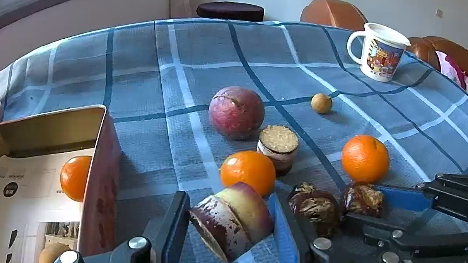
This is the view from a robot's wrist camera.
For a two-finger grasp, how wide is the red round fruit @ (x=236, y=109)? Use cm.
about 5.0 cm

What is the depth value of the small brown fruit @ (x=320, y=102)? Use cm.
about 26.8 cm

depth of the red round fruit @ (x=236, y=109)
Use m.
about 0.200 m

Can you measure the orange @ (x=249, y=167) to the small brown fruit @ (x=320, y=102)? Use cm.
about 15.5 cm

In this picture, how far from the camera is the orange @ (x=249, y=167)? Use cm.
about 16.4 cm

